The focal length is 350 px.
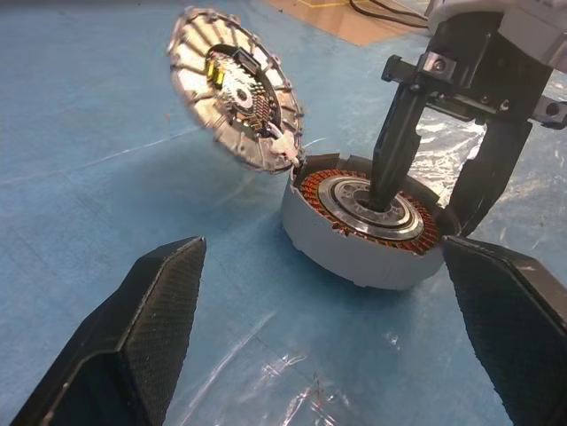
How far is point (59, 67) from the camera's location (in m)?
0.300

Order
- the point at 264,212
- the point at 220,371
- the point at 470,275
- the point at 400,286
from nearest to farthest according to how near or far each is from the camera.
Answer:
the point at 470,275, the point at 220,371, the point at 400,286, the point at 264,212

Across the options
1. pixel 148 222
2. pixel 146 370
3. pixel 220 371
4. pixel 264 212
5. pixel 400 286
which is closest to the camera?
pixel 146 370

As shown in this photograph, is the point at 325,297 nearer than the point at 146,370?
No

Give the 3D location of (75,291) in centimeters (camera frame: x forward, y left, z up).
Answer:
(15.9, 9.6, -3.5)

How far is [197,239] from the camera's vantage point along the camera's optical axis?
97 millimetres

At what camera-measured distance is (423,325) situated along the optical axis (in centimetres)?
18.8

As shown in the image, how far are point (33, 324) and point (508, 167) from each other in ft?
0.777

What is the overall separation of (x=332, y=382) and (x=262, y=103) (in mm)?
150

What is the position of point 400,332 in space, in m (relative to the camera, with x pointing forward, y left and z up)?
(0.182, -0.061, -0.061)

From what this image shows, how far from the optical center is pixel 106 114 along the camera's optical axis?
26.4 cm

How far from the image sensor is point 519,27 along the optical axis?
0.432 ft

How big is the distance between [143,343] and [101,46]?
1.229 feet

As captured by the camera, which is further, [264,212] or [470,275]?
[264,212]

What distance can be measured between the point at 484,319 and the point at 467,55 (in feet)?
0.393

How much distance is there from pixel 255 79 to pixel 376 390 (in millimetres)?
174

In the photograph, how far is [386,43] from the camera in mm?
587

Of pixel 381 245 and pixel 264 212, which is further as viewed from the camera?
pixel 264 212

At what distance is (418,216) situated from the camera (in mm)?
198

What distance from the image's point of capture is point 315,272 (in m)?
0.197

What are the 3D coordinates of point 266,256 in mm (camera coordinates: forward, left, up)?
(197, 10, -23)

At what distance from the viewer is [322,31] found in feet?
1.800

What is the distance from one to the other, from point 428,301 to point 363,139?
0.167 m
